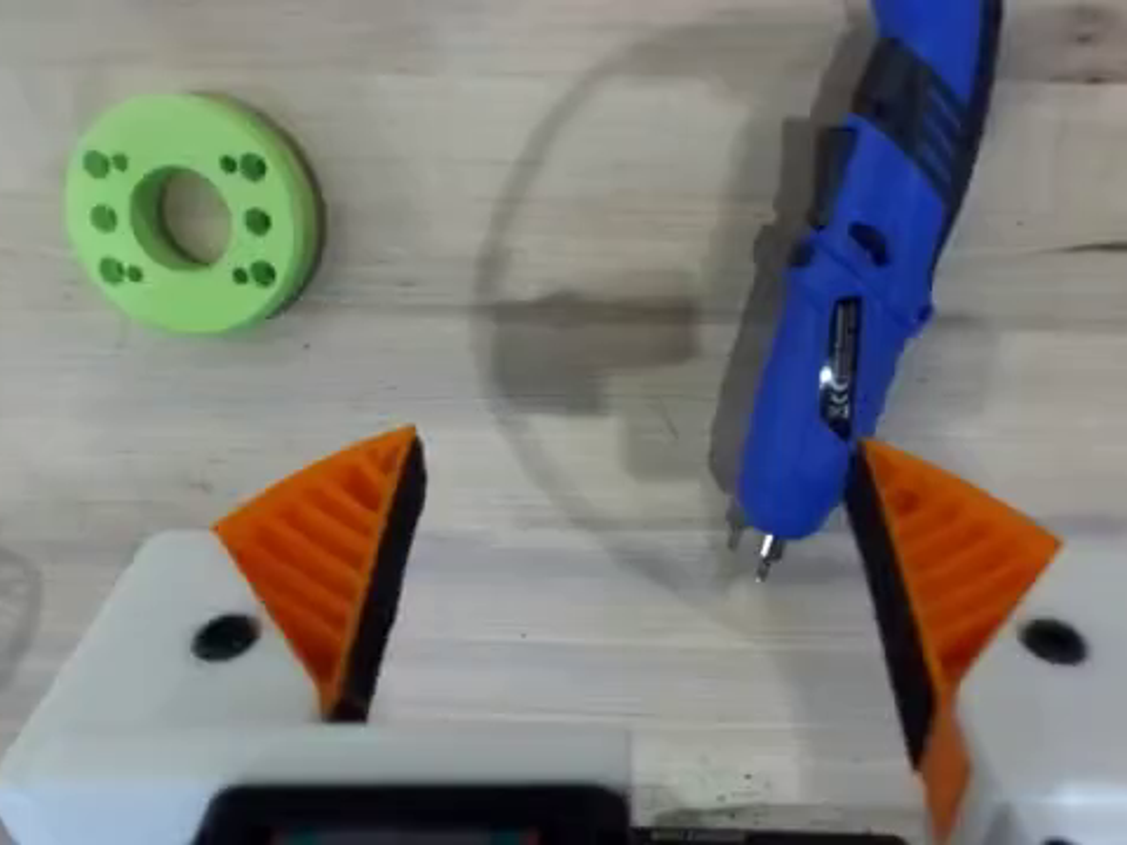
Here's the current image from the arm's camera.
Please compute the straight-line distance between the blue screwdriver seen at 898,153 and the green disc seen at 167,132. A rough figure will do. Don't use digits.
twenty-five centimetres
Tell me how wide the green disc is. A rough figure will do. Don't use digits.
nine centimetres
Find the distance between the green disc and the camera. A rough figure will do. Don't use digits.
thirty-one centimetres
